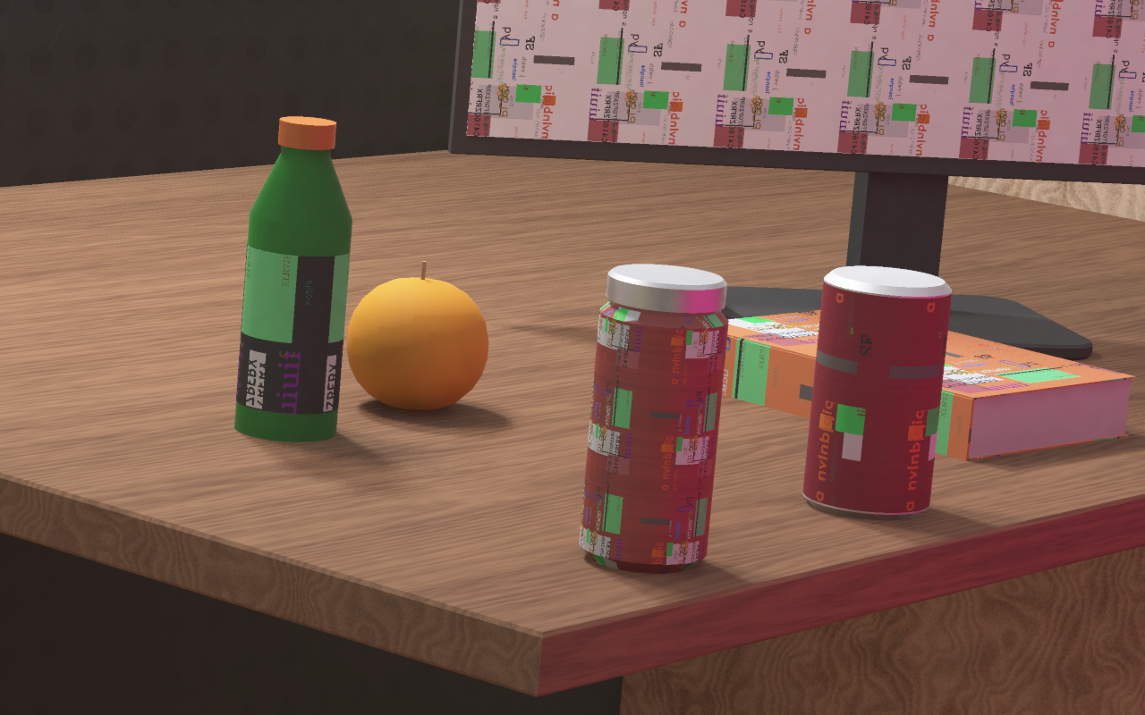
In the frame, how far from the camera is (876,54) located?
2.580 metres

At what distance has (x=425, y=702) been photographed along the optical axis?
3368mm

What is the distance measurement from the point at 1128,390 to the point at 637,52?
40.0cm

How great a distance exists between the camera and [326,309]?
2.137 m

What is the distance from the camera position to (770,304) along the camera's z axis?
8.610 ft

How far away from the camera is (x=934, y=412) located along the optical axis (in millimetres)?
2083

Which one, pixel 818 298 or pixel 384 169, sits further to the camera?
pixel 384 169

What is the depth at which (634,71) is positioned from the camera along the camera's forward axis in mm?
2539

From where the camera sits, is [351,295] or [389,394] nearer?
[389,394]

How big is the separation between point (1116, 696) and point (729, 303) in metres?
0.787

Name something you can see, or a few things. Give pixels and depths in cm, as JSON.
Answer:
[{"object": "monitor", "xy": [823, 108], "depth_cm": 257.8}, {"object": "jar", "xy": [654, 418], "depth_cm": 190.7}]

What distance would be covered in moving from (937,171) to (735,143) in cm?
13.8

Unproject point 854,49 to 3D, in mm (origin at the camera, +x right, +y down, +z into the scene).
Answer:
(179, -196, 2575)

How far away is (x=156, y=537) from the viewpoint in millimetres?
1949

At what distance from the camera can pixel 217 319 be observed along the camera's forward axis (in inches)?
97.01

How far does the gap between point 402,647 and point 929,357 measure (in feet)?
1.187

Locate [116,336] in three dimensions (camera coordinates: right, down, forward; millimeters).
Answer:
(-268, -12, 2385)

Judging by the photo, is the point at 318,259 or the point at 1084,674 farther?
the point at 1084,674
